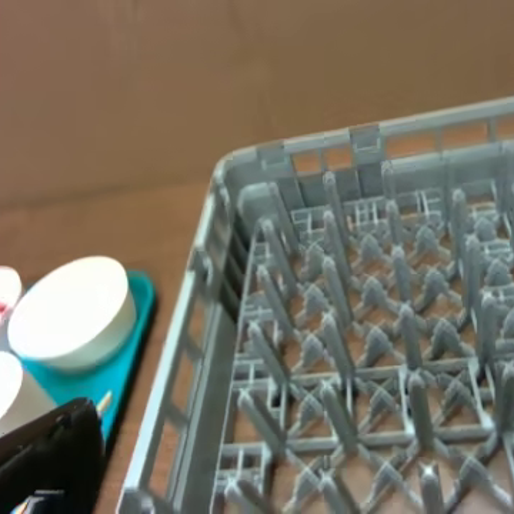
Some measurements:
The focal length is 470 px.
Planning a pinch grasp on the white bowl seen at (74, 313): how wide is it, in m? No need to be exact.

0.12m

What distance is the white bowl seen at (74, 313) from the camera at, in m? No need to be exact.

0.44m

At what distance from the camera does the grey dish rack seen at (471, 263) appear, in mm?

344mm

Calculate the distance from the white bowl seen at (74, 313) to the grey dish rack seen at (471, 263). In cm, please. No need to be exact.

36cm

